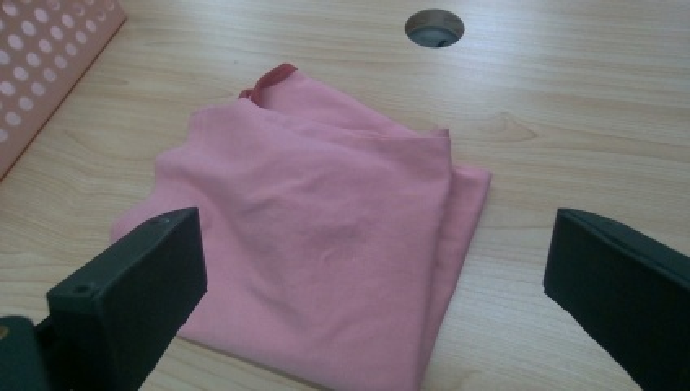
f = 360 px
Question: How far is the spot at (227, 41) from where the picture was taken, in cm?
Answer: About 31.5 cm.

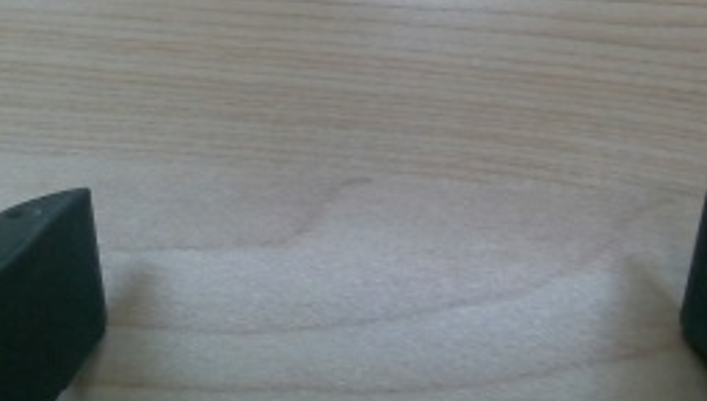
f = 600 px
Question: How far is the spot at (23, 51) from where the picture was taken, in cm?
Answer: About 11.8 cm.

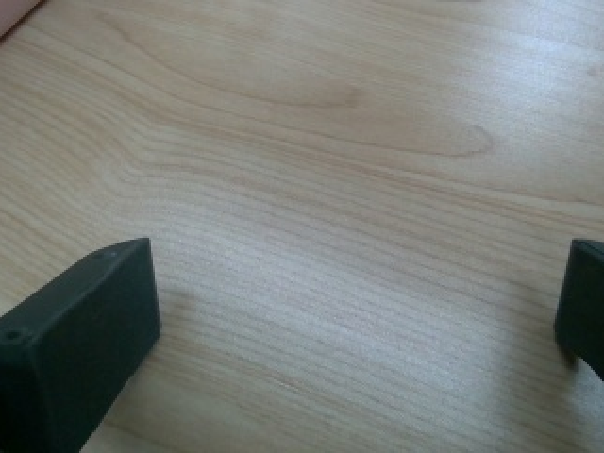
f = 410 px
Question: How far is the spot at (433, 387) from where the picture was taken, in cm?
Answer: About 8.9 cm.

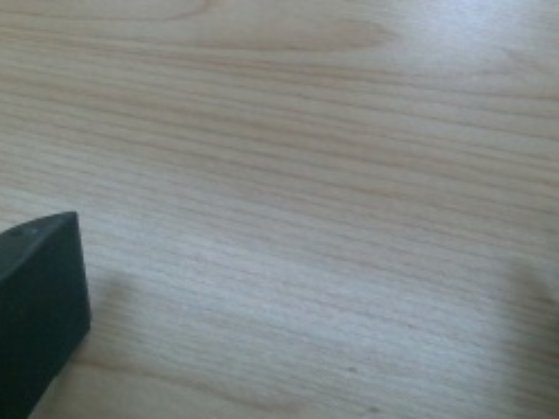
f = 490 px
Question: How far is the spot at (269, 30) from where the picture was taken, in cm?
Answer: About 13.0 cm.

